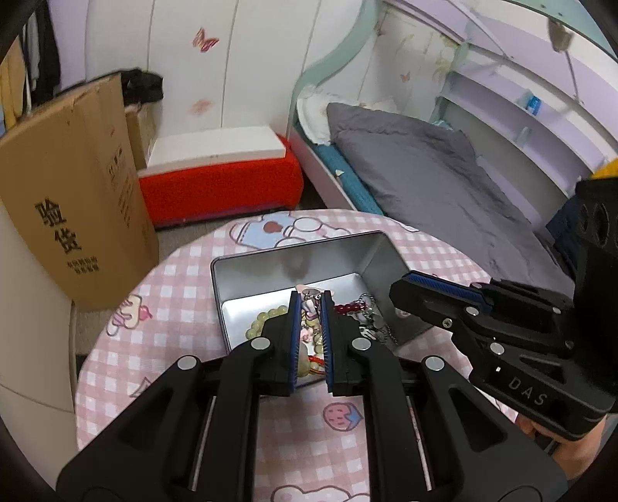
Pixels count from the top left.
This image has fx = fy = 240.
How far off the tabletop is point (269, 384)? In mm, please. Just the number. 113
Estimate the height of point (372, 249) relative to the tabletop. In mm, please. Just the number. 45
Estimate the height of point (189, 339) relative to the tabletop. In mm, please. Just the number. 0
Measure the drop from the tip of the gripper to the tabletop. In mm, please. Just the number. 78
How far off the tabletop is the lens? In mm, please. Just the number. 196
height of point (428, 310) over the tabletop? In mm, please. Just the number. 108
